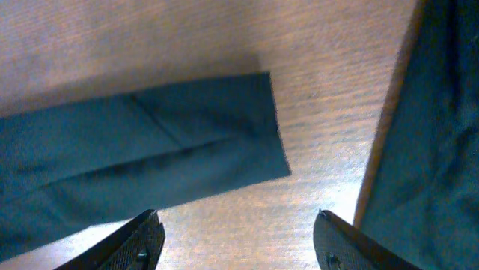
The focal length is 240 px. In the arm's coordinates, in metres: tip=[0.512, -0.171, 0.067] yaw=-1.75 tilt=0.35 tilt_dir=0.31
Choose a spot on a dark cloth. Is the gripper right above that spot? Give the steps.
Dark cloth: pixel (108, 157)
Going straight down, the gripper lands at: (256, 173)
Error right in the image ≈ -0.109 m
Error up in the image ≈ 0.007 m
Image right, in the arm's axes = (cos(yaw), sin(yaw)) = (cos(-1.75), sin(-1.75)) = (-0.178, -0.984)
Image up, in the arm's axes = (-sin(yaw), cos(yaw)) = (0.984, -0.178)
Move = error right * image right + error up * image up = -0.109 * (-0.178, -0.984) + 0.007 * (0.984, -0.178) = (0.026, 0.106) m
New position = tip + move = (0.512, -0.171) + (0.026, 0.106) = (0.538, -0.065) m
Distance to move = sqrt(0.026^2 + 0.106^2) = 0.109 m
Lined up (within 0.02 m)? 0.109 >= 0.02, so no
